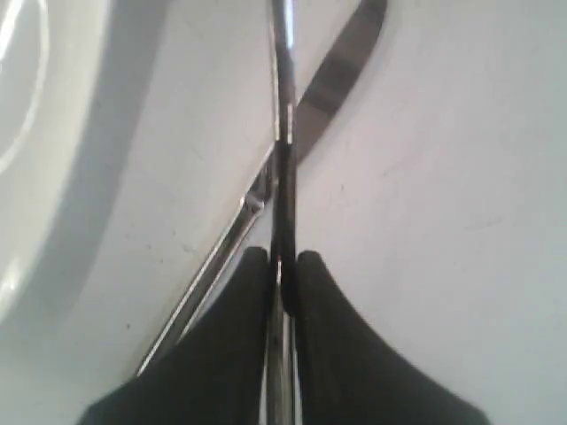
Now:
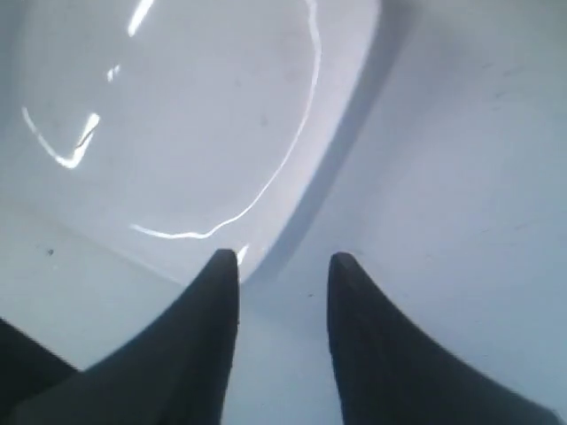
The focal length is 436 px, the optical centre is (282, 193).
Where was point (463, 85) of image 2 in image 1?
out of view
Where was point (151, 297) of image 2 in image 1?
out of view
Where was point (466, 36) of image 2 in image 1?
out of view
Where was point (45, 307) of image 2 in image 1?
out of view
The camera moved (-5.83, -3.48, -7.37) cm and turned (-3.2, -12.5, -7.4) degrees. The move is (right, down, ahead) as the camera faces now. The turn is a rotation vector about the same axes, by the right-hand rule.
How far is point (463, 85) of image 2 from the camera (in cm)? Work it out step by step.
In image 1: out of view, so can't triangulate
Depth by eye ≈ 24.9 cm
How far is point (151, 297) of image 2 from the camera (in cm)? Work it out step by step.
In image 1: out of view, so can't triangulate
Depth by eye ≈ 30.5 cm
